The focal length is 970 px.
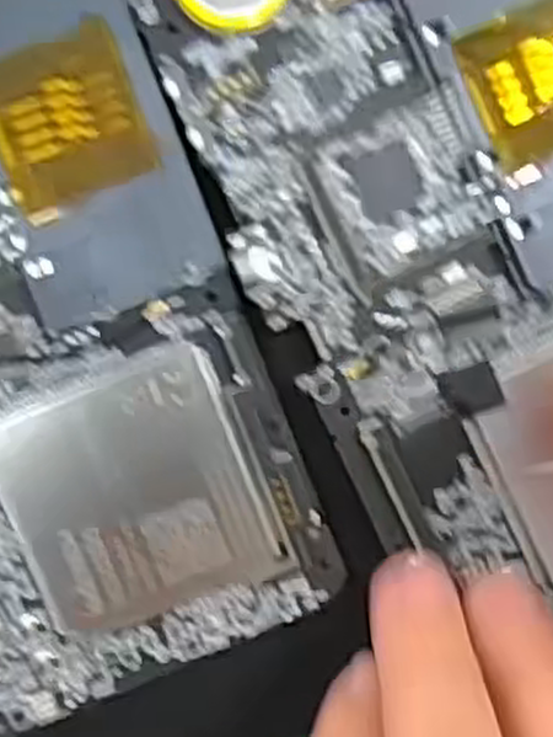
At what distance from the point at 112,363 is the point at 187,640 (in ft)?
0.165

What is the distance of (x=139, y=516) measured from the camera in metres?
0.163

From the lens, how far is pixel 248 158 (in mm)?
170

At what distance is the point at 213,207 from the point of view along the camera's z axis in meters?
0.169

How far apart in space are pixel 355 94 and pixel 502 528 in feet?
0.261

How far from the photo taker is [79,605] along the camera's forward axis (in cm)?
16.2

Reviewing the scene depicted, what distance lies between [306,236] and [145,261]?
0.028m

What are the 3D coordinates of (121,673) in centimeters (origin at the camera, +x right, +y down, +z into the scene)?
(-2.7, 5.4, 16.5)

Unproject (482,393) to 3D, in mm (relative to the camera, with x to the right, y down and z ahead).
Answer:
(36, 5, 174)

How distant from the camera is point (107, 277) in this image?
16.2cm

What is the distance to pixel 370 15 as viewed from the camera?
17.3 centimetres

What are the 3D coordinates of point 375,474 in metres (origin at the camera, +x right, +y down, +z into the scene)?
(0.017, 0.019, 0.174)

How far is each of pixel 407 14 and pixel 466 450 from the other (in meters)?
0.074

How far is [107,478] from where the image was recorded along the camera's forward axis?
0.163 meters

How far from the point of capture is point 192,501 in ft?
0.542

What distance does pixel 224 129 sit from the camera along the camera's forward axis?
0.556 feet

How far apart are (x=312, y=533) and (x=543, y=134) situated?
0.078 meters

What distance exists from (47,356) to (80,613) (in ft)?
0.146
